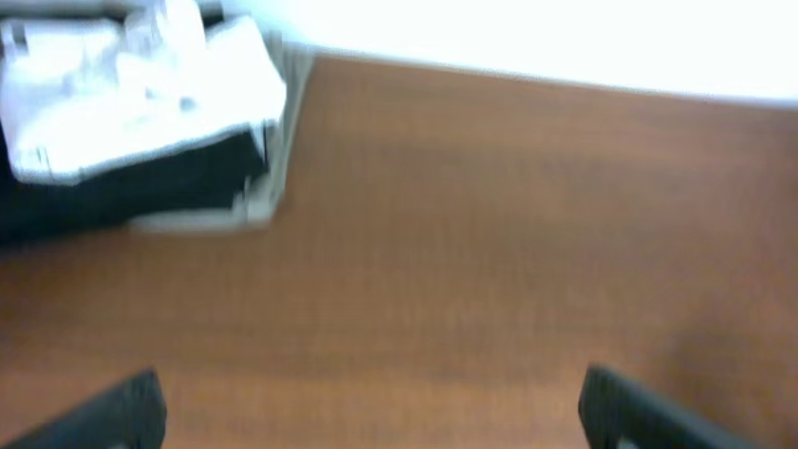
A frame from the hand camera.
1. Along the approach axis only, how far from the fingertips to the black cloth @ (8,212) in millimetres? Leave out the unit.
246
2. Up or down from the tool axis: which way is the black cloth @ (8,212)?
down
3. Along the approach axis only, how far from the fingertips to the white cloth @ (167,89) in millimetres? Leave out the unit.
285
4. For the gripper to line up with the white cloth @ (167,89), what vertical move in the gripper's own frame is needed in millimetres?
up 29
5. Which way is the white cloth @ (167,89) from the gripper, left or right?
left
